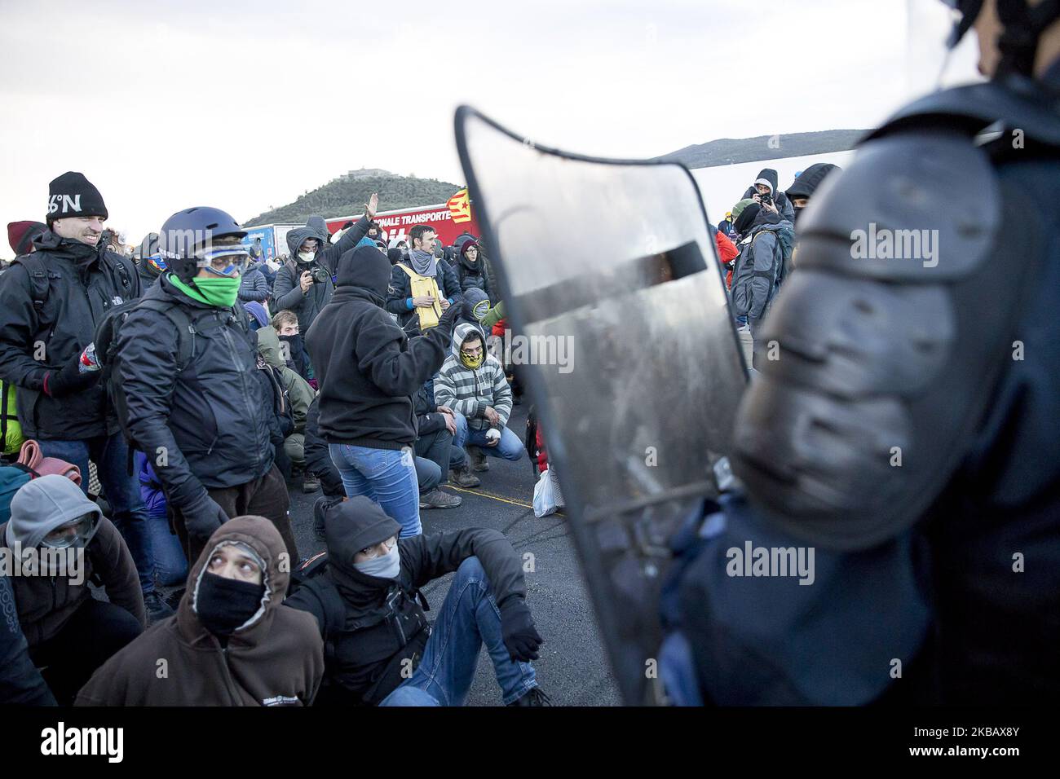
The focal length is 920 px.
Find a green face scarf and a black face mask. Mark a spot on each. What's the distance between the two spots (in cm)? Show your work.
Green face scarf: pixel (211, 291), depth ≈ 266.0 cm
Black face mask: pixel (226, 603), depth ≈ 214.4 cm
Offset in the image plane ≈ 81.0 cm
Depth offset = 266.0 - 214.4 = 51.6 cm
Total distance = √(offset in the image plane² + depth offset²) = √(81.0² + 51.6²) = 96.0 cm
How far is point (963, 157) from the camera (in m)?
0.993
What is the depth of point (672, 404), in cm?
125.3
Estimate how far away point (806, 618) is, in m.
1.077
